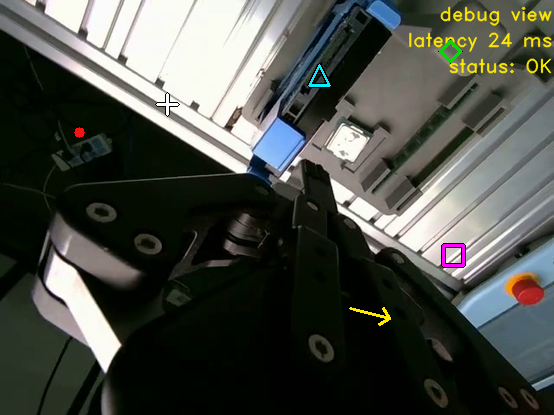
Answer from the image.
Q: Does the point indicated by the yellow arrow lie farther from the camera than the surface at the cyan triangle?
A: No
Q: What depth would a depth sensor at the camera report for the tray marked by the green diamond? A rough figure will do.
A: Roughly 7 inches.
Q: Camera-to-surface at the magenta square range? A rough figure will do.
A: 17 inches or so.
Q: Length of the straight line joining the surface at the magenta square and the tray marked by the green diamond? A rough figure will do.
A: ~13 inches
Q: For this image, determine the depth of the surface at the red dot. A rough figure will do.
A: About 48 inches.
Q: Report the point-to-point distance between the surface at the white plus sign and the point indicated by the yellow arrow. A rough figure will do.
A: approx 13 inches
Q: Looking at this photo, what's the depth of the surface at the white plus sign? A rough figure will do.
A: Looks like 14 inches.
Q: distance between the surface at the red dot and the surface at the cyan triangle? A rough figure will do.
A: Around 51 inches, point to point.
